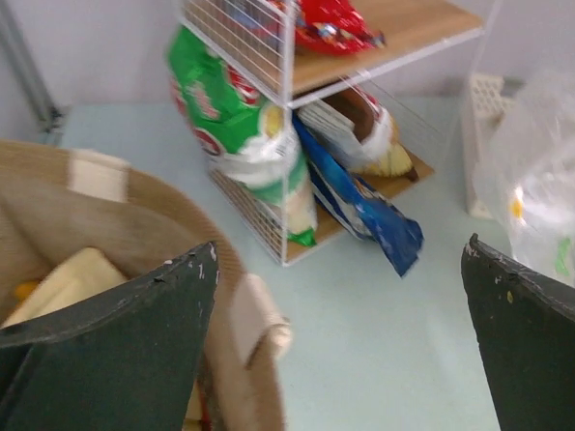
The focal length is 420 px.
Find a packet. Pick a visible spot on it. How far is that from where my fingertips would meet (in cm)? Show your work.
Where the fingertips would meet: pixel (338, 253), depth ≈ 14.9 cm
Packet: pixel (244, 135), depth ≈ 38.5 cm
Forward = object depth - fingertip depth = 38.5 - 14.9 = 23.6 cm
Right of the fingertips ≈ -9.0 cm
Down from the fingertips ≈ -7.8 cm
Distance = √(forward² + right² + down²) = √(23.6² + (-9.0)² + (-7.8)²) = 26.4 cm
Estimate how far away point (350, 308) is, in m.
0.494
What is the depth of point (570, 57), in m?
0.850
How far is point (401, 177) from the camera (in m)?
0.641
